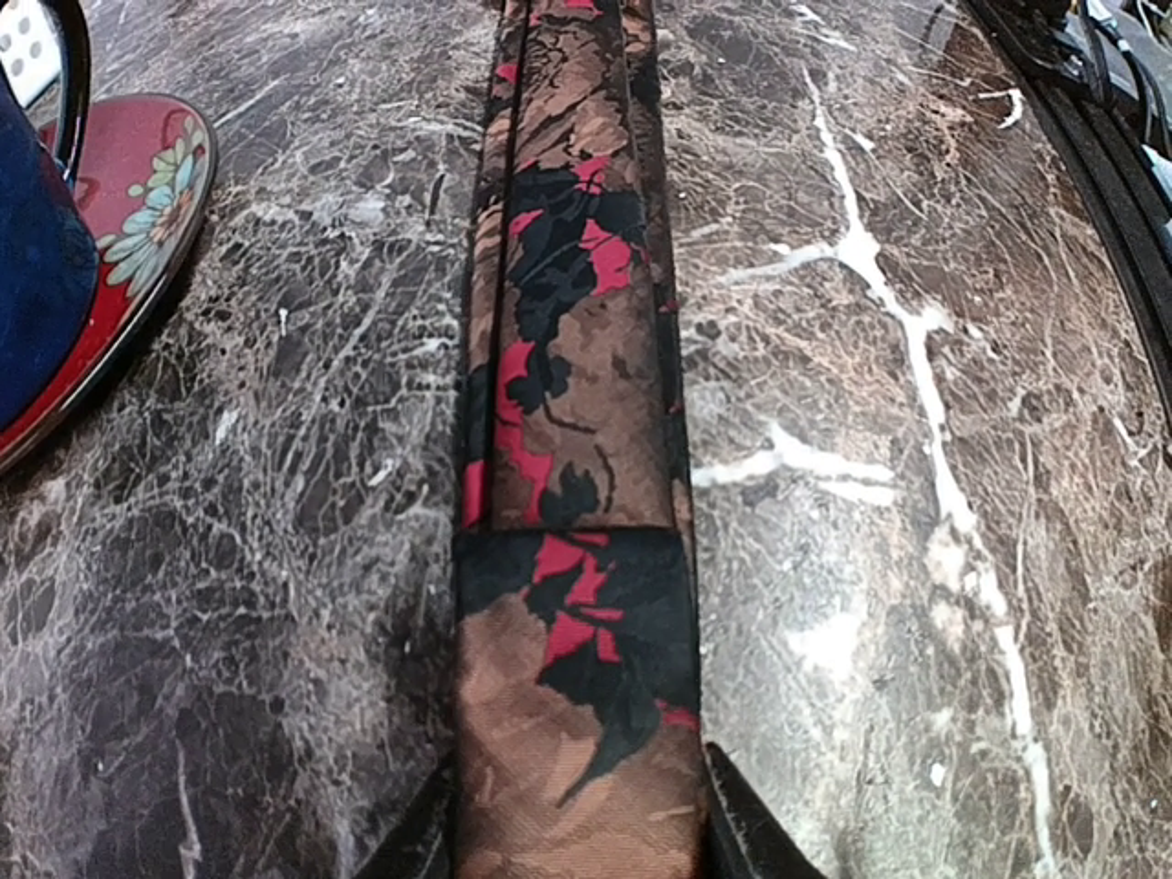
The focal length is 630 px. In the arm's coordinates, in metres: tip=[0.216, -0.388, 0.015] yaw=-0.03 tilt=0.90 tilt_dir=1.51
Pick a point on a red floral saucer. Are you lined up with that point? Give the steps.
Red floral saucer: pixel (149, 156)
Where the gripper would land if it went straight down: (585, 775)
Offset right in the picture ~ -0.137 m
Offset up in the picture ~ 0.159 m
Picture right, in the arm's axes = (cos(yaw), sin(yaw)) = (cos(-0.03), sin(-0.03)) = (1.000, -0.030)
Picture up, in the arm's axes = (-sin(yaw), cos(yaw)) = (0.030, 1.000)
Move = offset right * picture right + offset up * picture up = -0.137 * (1.000, -0.030) + 0.159 * (0.030, 1.000) = (-0.132, 0.163) m
New position = tip + move = (0.216, -0.388) + (-0.132, 0.163) = (0.084, -0.225) m
Distance to move = sqrt((-0.132)**2 + 0.163**2) = 0.210 m
Lined up (within 0.02 m)? 0.210 >= 0.02, so no
